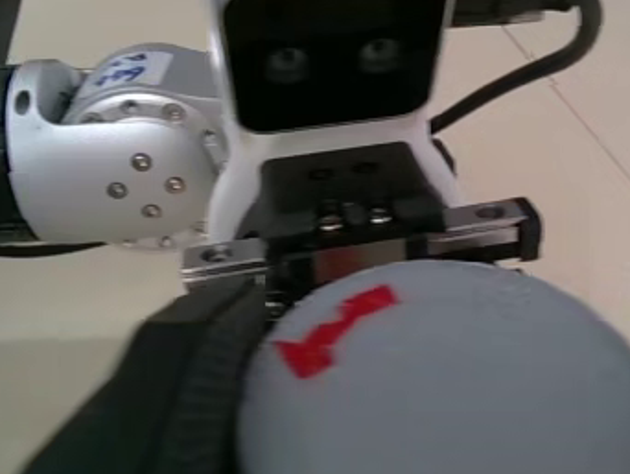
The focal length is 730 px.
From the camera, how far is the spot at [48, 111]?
Estimated at 8.7 inches.
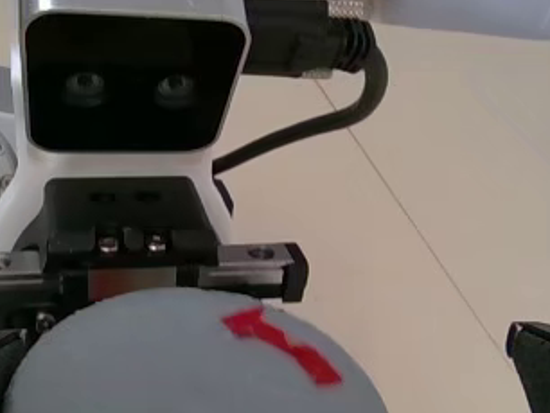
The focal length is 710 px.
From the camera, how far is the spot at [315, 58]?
Estimated at 6.6 inches.
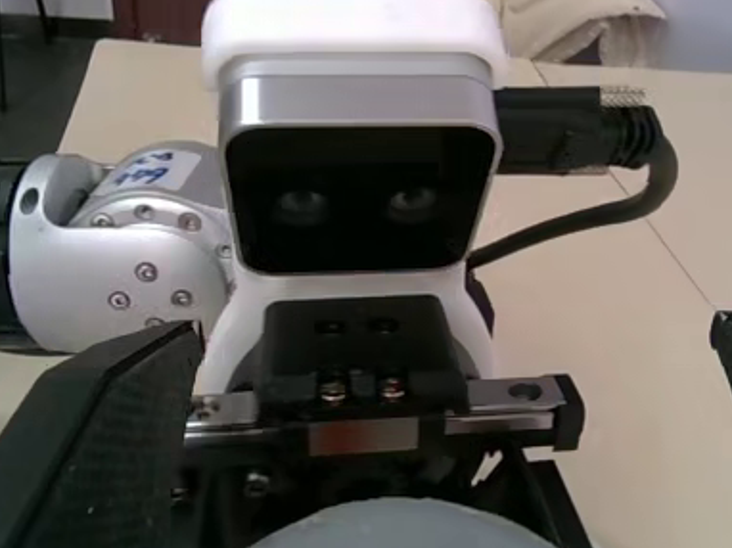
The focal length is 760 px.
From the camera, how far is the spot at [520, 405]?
Estimated at 5.3 inches.
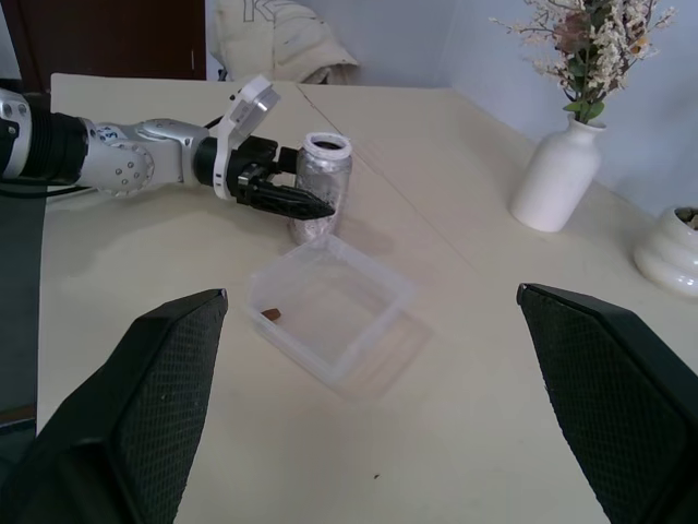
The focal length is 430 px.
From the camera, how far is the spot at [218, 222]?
Estimated at 17.8 inches.
